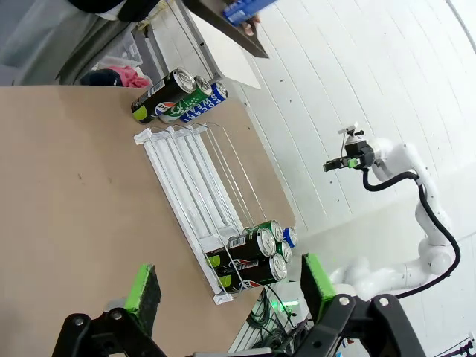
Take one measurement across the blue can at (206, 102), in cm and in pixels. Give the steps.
Physical span ≈ 12.7 cm
Edges: (188, 121), (224, 86)
Span in the image = √((224 - 188)² + (121 - 86)²) = 50 px
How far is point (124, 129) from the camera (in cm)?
47.9
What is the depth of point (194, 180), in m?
0.61
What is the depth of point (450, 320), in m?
1.74
